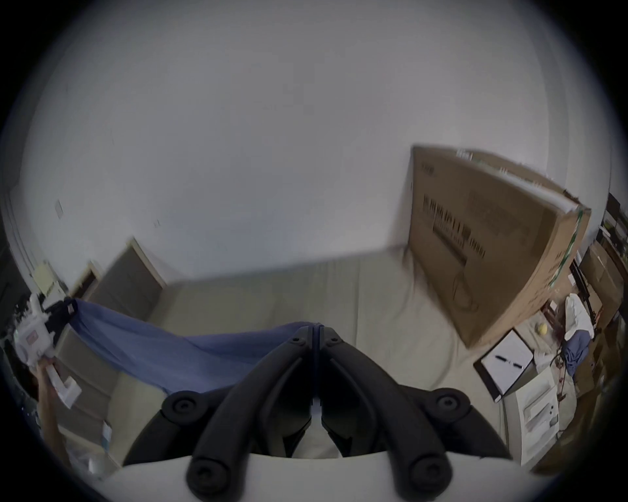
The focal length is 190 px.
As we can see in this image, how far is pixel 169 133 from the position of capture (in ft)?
1.678

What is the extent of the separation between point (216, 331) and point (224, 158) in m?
0.693

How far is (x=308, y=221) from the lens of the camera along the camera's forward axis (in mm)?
801

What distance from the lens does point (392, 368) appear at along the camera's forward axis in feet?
1.448

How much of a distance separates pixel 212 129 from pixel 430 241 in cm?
96.6

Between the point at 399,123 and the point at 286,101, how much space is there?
17.10 inches

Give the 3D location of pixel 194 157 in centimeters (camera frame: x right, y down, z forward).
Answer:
(-48.2, -38.3, 59.2)

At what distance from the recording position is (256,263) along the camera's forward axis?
0.919 m

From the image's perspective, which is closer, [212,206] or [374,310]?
[374,310]

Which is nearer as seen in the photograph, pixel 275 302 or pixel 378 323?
pixel 378 323

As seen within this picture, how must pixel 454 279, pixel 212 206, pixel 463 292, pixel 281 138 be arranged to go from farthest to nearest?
1. pixel 212 206
2. pixel 281 138
3. pixel 454 279
4. pixel 463 292

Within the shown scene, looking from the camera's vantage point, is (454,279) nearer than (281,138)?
Yes

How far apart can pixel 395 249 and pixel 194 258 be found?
1.063m

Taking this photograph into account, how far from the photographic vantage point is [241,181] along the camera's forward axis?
67.8cm

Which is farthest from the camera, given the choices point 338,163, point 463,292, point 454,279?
point 338,163

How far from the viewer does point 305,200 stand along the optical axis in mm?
747

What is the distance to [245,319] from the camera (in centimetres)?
68.6

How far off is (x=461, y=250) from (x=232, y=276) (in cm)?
101.7

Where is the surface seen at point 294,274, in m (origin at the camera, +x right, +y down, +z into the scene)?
(-0.089, 0.106, 0.864)

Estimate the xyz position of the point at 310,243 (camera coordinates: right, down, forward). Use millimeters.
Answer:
(-17, -35, 867)

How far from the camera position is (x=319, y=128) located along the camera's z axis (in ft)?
1.911

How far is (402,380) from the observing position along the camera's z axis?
40.2 cm

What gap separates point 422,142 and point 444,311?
67.1 cm
